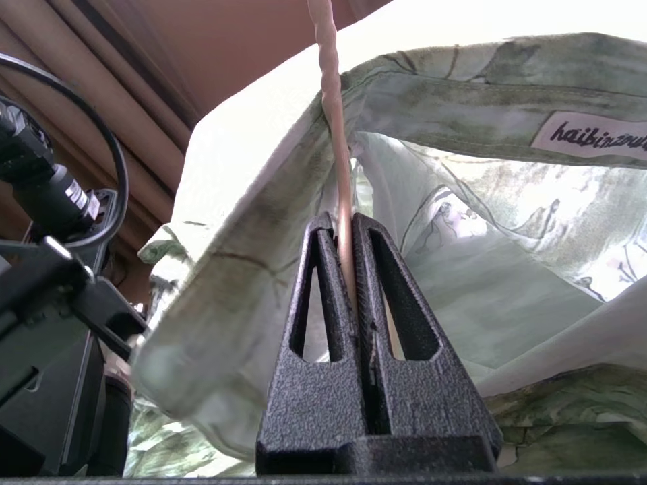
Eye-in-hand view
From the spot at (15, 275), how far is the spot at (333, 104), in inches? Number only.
5.4
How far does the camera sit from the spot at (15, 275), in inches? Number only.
6.4
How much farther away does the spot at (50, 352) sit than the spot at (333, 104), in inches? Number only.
1.9
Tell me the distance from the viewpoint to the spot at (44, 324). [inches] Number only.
6.6
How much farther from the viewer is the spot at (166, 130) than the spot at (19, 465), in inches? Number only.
44.6
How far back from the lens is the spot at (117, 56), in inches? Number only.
52.0
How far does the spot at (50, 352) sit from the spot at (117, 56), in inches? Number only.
55.4
